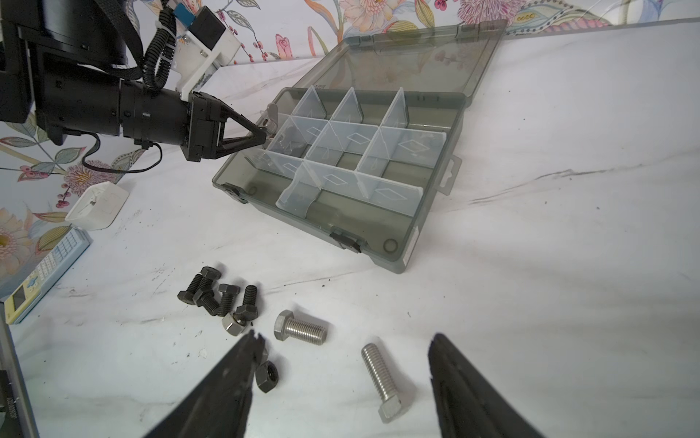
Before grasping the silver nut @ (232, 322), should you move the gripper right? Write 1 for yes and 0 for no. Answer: 0
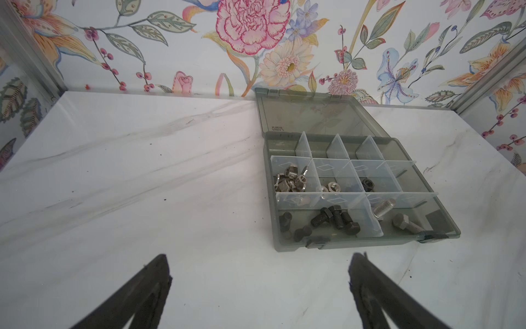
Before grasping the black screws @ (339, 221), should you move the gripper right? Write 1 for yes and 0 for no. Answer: 1
